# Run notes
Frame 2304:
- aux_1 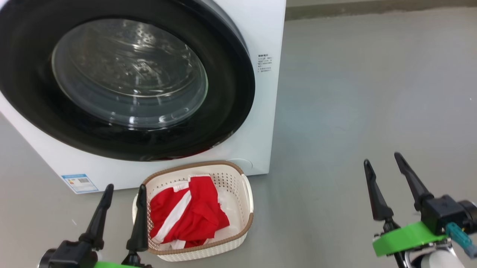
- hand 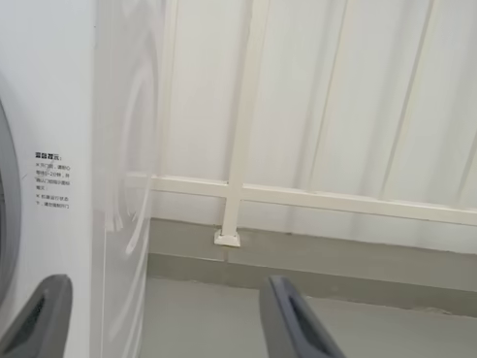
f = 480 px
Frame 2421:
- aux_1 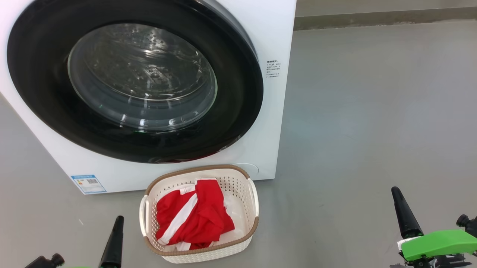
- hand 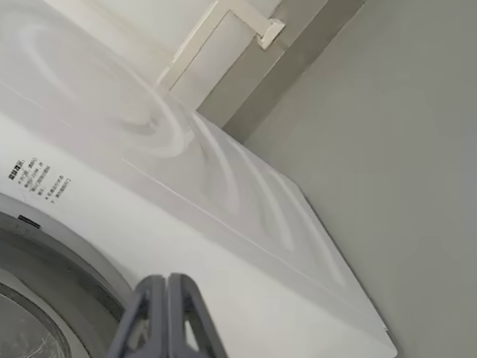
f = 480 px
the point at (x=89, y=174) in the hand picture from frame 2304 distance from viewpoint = 37.6 cm
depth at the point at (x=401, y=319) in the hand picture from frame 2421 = 63.1 cm
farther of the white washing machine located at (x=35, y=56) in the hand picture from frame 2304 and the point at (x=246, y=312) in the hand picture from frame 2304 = the point at (x=246, y=312) in the hand picture from frame 2304
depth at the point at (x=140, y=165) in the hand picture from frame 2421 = 44.5 cm
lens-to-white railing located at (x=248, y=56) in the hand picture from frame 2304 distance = 112.9 cm
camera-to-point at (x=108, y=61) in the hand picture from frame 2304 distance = 37.9 cm
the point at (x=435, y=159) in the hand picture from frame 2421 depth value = 74.5 cm
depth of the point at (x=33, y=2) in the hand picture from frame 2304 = 33.5 cm
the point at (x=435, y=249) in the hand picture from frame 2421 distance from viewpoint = 66.3 cm
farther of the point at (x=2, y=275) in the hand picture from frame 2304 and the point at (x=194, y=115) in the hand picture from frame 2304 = the point at (x=194, y=115) in the hand picture from frame 2304
